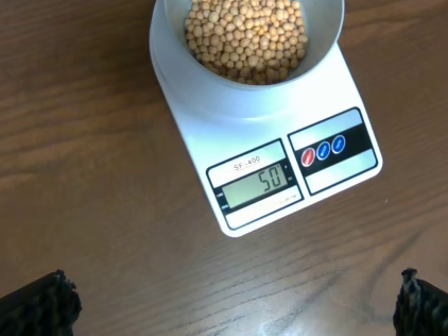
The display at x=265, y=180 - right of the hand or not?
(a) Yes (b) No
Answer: a
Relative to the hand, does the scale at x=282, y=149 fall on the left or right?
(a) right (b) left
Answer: a
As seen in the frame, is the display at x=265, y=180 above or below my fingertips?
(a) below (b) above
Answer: b
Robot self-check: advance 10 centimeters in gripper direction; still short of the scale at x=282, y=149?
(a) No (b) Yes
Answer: b
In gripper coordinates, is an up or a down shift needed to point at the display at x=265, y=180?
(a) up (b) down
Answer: b
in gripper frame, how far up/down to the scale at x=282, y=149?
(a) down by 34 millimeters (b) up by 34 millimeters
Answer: a
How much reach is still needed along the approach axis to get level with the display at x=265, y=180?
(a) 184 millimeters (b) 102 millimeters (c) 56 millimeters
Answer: a
